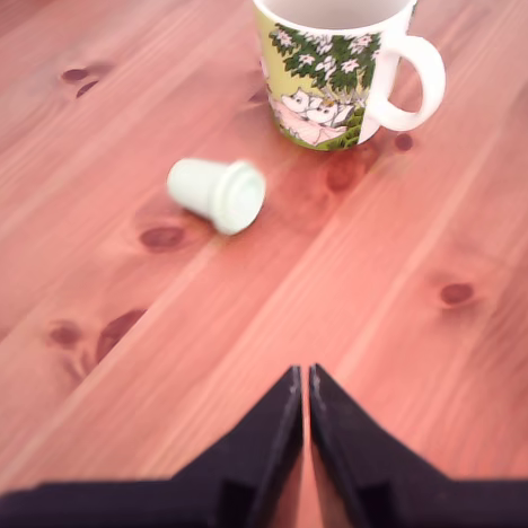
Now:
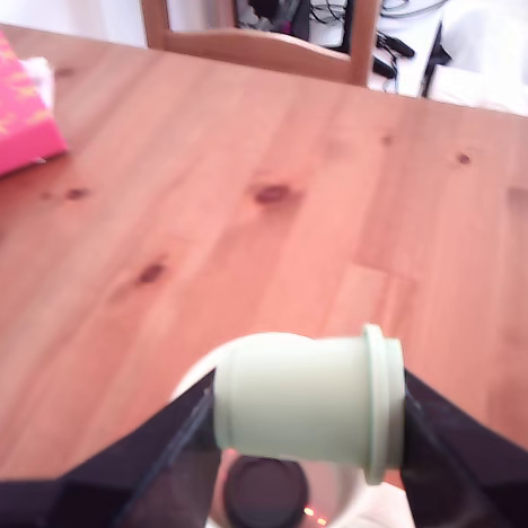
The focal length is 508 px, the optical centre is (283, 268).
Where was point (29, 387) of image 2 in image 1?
[153, 25]
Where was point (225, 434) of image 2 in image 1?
moved
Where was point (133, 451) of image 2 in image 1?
on the gripper
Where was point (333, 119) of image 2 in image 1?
out of view
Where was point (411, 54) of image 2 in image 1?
out of view
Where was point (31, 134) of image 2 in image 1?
out of view
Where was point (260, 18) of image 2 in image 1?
out of view
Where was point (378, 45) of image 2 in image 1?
out of view
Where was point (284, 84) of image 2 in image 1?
out of view
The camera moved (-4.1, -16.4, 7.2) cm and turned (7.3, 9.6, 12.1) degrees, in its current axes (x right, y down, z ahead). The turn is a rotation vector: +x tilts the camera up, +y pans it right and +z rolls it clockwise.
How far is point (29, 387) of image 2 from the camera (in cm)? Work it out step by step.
Same point in image 1: (153, 25)
Lens distortion: small
With the camera's turn undone = (153, 25) rotated by (-7.3, -9.6, -12.1) degrees = (23, 128)
Parallax in y = 128 - 387 = -259 px
Pixels from centre = 128 - 268 = -140 px
Depth = (focal length * move down - pixels from centre * move ahead) / parallax = (508 * (-16.4) - (-140) * 7.2) / (-259) = (-8331.2 - (-1008)) / (-259) = -7323.2 / (-259) = 28.3 cm
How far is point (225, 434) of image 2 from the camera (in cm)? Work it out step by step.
Same point in image 1: it moved, so can't triangulate
Estimated depth ~ 11.5 cm
